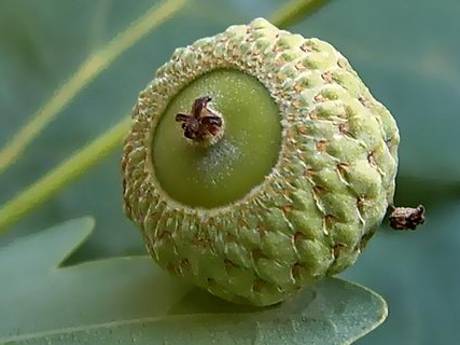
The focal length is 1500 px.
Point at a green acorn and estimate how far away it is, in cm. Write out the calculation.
Position in the image: (258, 163)
Edge pixels: (171, 273), (339, 53)
Size in the image = √((339 − 171)² + (273 − 53)²) = 277 px
Actual size ≈ 1.4 cm
Depth = focal length × actual size / size in the image = 1500 × 1.4 / 277 = 7.6 cm
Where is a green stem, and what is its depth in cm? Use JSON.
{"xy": [120, 129], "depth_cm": 9.1}
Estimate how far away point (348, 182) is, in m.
0.076
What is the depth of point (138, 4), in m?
0.110
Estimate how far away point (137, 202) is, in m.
0.079
